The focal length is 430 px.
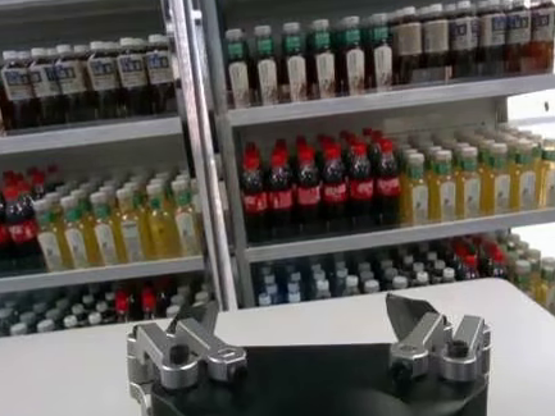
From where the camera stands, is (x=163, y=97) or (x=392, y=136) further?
(x=392, y=136)

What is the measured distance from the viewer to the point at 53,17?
4.148 feet

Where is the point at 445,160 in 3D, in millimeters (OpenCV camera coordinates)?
(438, -123, 1090)

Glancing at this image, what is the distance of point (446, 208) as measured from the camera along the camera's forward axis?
111.4cm

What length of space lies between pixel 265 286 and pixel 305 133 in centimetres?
50.7

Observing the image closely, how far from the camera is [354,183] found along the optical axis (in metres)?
1.103

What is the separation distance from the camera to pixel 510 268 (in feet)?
3.769

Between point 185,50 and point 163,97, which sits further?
point 163,97

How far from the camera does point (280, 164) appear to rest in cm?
110.8

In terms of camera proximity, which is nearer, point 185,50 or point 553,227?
point 185,50

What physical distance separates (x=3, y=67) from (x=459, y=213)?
123.3 cm

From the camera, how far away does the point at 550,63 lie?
1.083m

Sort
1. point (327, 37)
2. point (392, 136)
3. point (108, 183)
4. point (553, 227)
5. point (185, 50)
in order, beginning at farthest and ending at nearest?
point (553, 227) → point (392, 136) → point (108, 183) → point (327, 37) → point (185, 50)

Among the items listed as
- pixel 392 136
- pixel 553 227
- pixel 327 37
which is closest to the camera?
pixel 327 37

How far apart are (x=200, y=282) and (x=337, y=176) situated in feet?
1.804

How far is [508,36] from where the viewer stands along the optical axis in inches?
42.01

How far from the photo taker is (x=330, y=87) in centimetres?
108.7

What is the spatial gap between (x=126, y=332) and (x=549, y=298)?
1.110 meters

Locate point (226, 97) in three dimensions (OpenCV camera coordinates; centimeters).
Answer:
(-12.7, -27.6, 107.7)

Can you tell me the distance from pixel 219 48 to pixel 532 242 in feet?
4.550

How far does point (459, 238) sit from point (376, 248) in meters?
0.257

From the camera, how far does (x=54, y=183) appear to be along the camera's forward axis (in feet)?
4.218

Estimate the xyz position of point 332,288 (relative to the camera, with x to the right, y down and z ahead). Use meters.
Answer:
(0.159, 0.232, 1.212)
